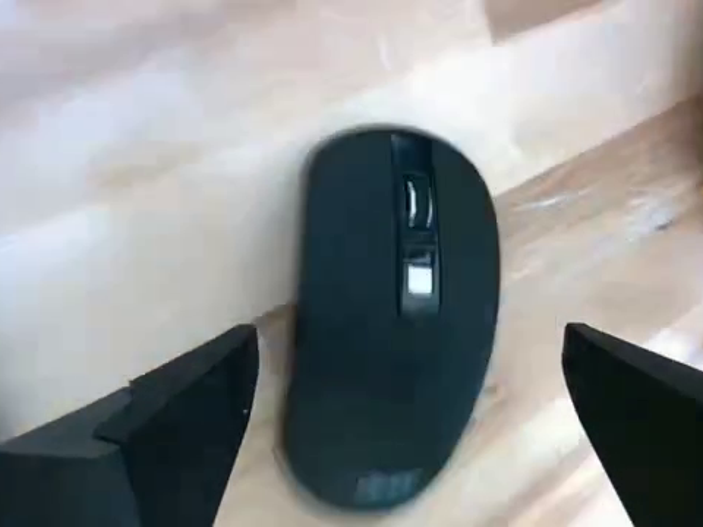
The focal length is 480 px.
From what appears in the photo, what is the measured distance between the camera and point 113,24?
0.119 metres

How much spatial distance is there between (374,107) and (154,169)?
6.6 centimetres

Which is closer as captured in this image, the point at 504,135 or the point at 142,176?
the point at 142,176

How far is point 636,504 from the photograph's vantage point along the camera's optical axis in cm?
8.0

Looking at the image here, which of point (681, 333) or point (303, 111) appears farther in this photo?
point (681, 333)

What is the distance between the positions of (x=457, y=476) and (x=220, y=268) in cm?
12.8

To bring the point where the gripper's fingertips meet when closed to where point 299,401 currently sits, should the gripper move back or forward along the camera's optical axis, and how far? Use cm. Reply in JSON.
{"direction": "forward", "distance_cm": 3.3}

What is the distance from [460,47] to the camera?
0.501 ft

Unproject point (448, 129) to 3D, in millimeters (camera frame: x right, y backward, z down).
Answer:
(32, -157, -45)

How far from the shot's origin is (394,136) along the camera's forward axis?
0.452 feet

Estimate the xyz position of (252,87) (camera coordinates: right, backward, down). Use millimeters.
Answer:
(-27, -134, -49)

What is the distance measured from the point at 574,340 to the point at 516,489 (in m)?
0.137

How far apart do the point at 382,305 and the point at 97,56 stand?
0.321 feet

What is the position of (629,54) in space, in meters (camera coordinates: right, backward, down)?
(0.108, -0.178, -0.081)

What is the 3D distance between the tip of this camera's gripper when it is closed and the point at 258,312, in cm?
5.8

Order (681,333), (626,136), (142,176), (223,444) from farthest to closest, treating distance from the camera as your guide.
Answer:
(681,333)
(626,136)
(142,176)
(223,444)

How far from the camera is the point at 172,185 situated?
0.131 meters

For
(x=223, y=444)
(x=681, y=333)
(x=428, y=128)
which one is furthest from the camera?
(x=681, y=333)

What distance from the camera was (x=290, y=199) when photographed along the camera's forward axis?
143 mm

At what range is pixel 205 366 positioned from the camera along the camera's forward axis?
0.267ft

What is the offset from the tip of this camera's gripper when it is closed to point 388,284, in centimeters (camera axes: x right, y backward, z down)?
(-0.4, -2.9, -1.4)

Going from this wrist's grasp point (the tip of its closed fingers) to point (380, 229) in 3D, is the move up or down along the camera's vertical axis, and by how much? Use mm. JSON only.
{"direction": "up", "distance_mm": 30}

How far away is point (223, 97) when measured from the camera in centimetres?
13.1

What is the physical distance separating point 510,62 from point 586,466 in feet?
0.607

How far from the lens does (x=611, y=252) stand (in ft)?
0.644

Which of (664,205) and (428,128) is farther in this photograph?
(664,205)

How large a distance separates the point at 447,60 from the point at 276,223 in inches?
3.01
